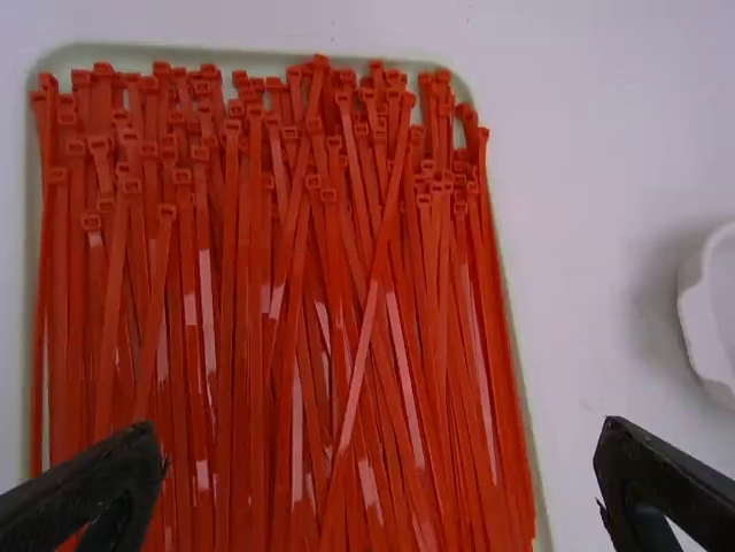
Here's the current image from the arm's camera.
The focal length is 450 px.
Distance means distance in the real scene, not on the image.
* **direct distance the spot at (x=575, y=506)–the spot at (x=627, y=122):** 286 millimetres
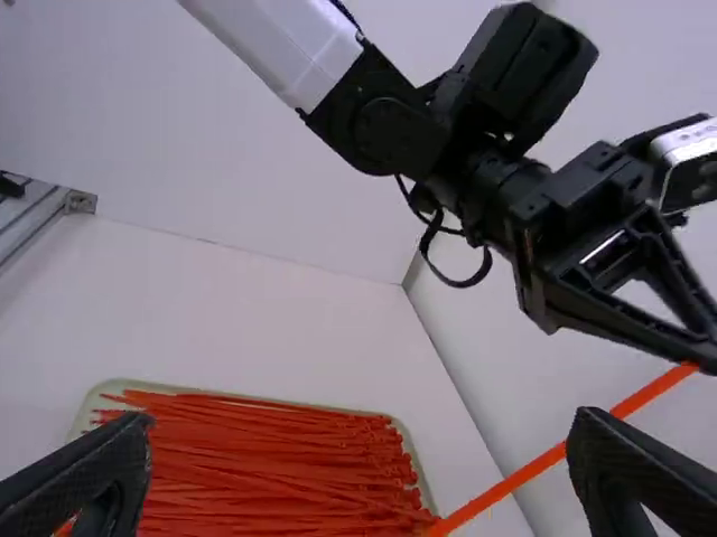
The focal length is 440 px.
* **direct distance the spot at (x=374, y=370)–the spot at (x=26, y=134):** 669 millimetres
